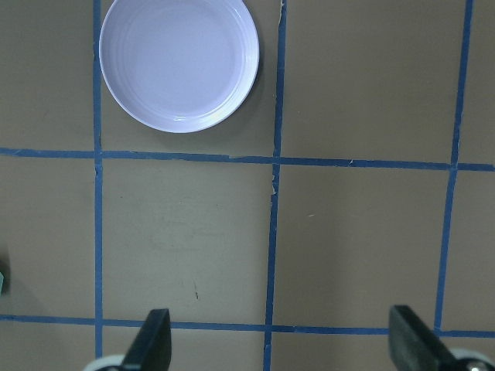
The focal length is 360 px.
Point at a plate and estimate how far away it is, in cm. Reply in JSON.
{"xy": [179, 59], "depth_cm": 47.3}
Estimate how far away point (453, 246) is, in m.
0.501
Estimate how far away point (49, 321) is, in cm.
51.6
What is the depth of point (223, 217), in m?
0.498
